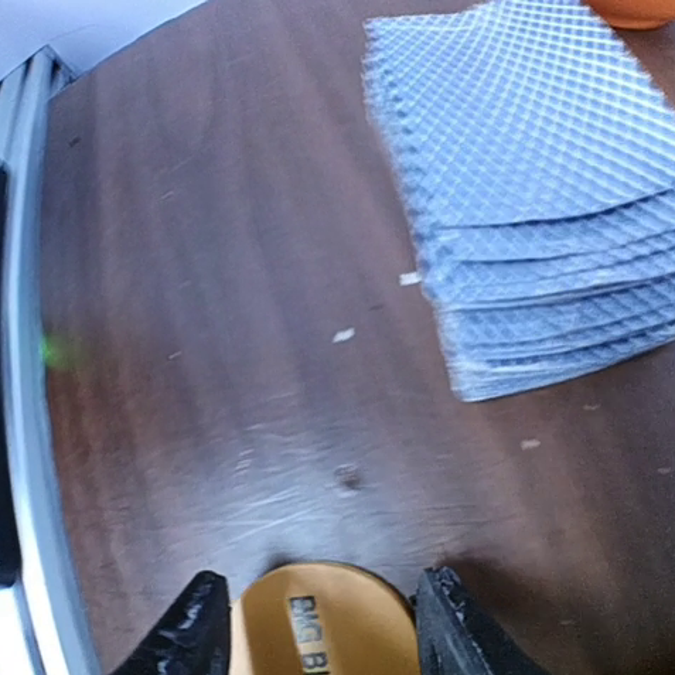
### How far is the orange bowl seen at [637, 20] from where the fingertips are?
0.203 metres

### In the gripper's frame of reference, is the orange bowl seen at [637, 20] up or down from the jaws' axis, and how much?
0.143 metres up

